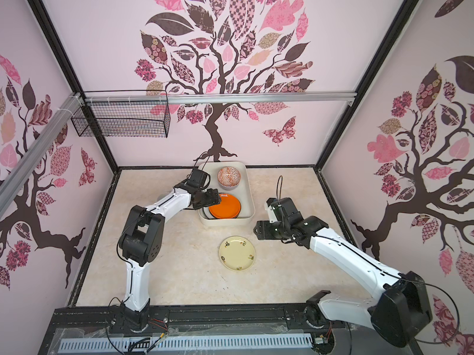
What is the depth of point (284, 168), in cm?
122.5
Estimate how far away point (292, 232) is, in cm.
59.5
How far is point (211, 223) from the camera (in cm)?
98.9
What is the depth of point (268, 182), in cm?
116.9
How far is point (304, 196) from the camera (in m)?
1.109
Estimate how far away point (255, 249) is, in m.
0.929
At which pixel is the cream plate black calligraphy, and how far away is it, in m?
(236, 252), 0.904 m
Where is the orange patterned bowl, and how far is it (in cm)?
(229, 178), 112.8 cm
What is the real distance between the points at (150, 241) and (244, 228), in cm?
56.1
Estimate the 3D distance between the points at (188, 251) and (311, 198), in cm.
67.7
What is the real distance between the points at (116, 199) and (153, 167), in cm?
27.9
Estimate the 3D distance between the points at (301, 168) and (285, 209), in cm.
68.5
